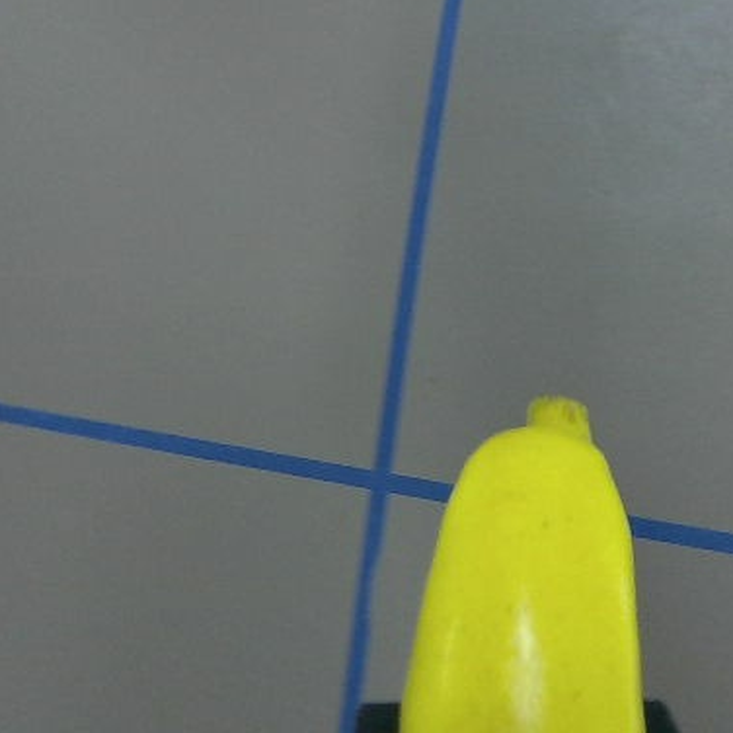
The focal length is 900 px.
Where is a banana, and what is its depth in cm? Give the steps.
Location: (525, 503)
Endpoints: (433, 565), (632, 565)
Size in the image = 632 − 433 = 199 px
Physical size ≈ 3.6 cm
Depth = focal length × physical size ÷ size in the image = 900 × 3.6 ÷ 199 = 16.3 cm
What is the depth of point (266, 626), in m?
0.478
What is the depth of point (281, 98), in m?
0.523
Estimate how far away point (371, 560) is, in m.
0.473
